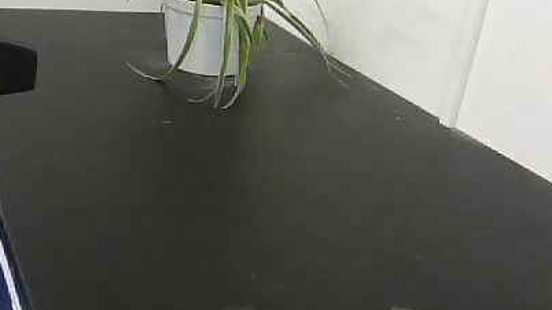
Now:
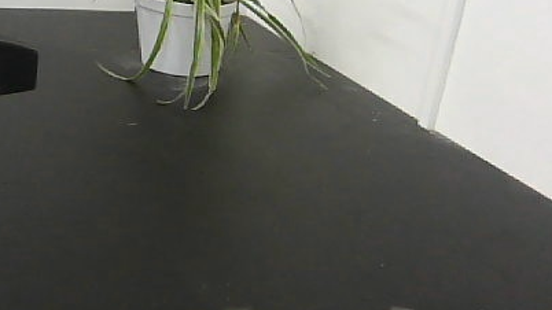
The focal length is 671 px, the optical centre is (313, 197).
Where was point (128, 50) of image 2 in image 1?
[156, 50]
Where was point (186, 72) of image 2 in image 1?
[215, 71]
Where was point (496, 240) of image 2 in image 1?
[523, 234]
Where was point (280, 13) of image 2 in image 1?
[302, 13]
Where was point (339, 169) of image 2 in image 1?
[367, 165]
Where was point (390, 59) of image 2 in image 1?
[411, 59]
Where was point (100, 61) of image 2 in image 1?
[129, 60]
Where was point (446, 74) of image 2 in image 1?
[468, 74]
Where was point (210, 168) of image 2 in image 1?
[244, 163]
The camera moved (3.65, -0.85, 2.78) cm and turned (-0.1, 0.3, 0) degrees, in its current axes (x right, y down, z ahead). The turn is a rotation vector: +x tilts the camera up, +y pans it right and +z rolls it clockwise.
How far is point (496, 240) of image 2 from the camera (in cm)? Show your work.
In image 1: (523, 234)
Lens distortion: small
With the camera's turn undone = (523, 234) rotated by (0.1, -0.3, 0) degrees = (519, 233)
Parallax in x = 519 - 496 = 23 px
Pixels from centre = 519 - 313 = 206 px
Depth = (focal length * move right - pixels from centre * move ahead) / parallax = (671 * 3.65 - 206 * 2.78) / 23 = (2449.15 - 572.68) / 23 = 1876.47 / 23 = 81.6 cm
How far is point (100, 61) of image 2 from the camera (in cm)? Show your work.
In image 1: (129, 60)
Lens distortion: small
With the camera's turn undone = (129, 60) rotated by (0.1, -0.3, 0) degrees = (125, 59)
Parallax in x = 125 - 100 = 25 px
Pixels from centre = 125 - 313 = -188 px
Depth = (focal length * move right - pixels from centre * move ahead) / parallax = (671 * 3.65 - (-188) * 2.78) / 25 = (2449.15 - (-522.64)) / 25 = 2971.79 / 25 = 118.9 cm
